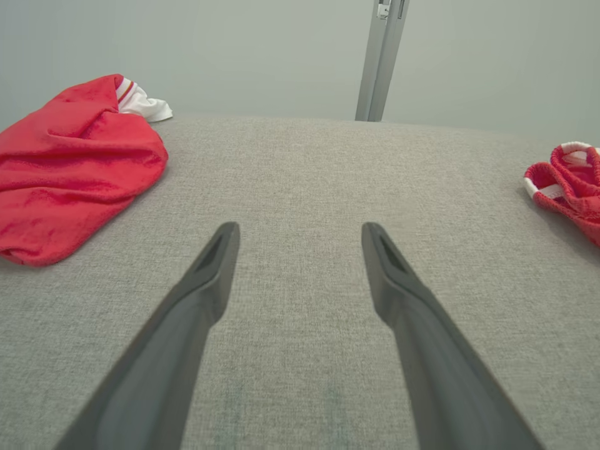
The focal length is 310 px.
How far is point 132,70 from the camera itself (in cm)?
65.5

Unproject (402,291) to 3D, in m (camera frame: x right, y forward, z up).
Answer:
(0.026, 0.078, -0.017)

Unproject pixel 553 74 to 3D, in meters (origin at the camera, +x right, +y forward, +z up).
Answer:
(0.592, 0.691, 0.352)

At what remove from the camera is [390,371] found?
166 mm

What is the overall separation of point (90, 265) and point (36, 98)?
763mm

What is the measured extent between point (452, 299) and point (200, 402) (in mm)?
159

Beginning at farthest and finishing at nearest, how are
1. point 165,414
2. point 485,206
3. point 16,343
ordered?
point 485,206 > point 16,343 > point 165,414

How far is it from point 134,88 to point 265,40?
0.37 meters

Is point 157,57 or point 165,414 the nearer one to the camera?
point 165,414

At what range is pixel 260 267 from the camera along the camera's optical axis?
0.21m

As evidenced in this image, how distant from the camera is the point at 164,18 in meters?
0.59

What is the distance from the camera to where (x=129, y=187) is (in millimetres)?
239

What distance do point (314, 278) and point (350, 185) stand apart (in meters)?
0.11

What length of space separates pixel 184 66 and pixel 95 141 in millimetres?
516

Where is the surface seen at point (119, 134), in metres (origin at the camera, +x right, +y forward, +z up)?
(-0.164, 0.266, 0.082)

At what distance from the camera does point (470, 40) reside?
0.65 meters

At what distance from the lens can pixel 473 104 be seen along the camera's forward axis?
0.74m

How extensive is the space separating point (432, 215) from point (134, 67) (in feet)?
2.34

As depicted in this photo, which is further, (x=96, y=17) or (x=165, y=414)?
(x=96, y=17)

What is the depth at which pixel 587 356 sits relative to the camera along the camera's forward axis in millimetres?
177

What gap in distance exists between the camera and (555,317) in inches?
7.61

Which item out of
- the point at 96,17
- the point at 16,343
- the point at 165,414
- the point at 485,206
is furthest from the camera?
the point at 96,17

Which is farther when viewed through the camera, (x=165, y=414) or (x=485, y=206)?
(x=485, y=206)
